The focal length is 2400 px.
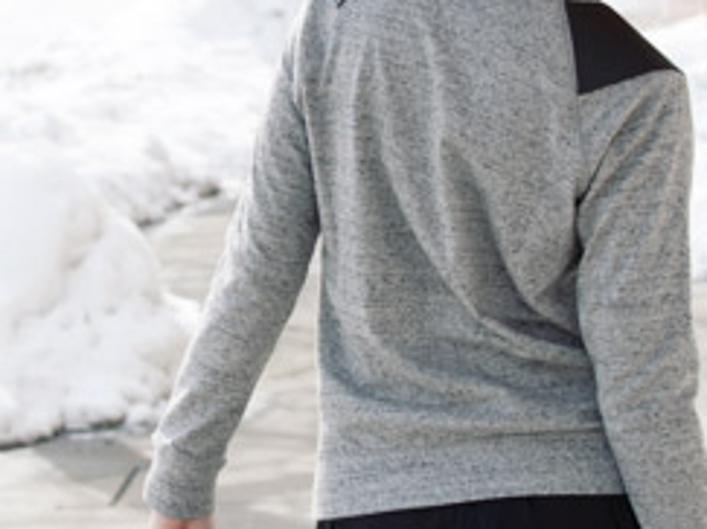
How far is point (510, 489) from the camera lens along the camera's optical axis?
250 cm

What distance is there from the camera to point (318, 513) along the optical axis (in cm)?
261

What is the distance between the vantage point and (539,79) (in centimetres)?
244

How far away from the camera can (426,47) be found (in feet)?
8.11

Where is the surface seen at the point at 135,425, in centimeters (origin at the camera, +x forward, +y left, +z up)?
(752, 69, -51)

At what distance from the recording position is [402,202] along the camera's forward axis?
2.51m

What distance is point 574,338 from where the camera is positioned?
2.53m

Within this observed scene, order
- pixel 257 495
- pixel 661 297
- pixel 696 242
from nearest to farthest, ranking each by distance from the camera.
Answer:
pixel 661 297 → pixel 257 495 → pixel 696 242

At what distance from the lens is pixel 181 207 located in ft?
40.3

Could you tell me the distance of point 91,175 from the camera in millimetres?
11858

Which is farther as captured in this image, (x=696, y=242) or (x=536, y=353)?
(x=696, y=242)

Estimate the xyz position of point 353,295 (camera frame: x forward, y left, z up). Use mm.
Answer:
(2562, 0, -33)

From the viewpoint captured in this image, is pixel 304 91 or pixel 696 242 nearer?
pixel 304 91

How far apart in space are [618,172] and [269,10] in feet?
58.5

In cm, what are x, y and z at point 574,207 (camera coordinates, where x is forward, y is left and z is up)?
(244, -22, 6)

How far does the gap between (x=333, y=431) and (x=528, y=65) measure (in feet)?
1.53

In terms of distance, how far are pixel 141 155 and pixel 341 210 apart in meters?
10.2

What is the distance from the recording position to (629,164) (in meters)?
2.42

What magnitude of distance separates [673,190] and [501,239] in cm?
18

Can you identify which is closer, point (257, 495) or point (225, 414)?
point (225, 414)

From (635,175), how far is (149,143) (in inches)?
418

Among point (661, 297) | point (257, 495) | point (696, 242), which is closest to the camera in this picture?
point (661, 297)

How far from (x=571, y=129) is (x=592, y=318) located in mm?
191
